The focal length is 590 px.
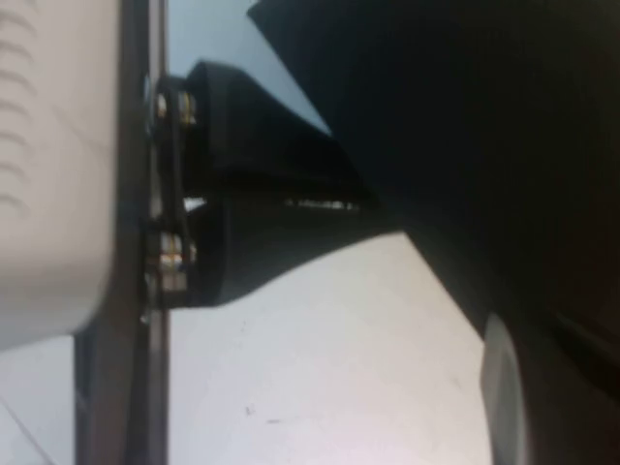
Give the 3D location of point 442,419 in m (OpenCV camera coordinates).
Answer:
(0.050, 0.066, 0.221)

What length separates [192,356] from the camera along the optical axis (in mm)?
273

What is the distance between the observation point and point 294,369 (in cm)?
24.8

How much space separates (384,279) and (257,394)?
0.084 meters

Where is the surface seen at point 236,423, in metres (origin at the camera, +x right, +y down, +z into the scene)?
(-0.033, 0.082, 0.269)

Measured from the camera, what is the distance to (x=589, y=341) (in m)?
0.101

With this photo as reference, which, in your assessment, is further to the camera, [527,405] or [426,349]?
[426,349]

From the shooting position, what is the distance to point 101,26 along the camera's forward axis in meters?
0.077

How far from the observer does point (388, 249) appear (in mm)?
216

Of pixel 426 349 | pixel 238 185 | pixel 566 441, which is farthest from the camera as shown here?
pixel 426 349

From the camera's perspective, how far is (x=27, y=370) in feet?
1.106

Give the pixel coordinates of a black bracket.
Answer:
[257, 155]

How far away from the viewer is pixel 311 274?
9.23 inches

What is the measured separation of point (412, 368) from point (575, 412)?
0.476ft

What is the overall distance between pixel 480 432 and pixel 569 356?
0.131 m

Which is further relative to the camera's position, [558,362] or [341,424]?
[341,424]

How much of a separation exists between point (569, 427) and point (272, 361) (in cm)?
18.6

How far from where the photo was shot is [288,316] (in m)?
0.244
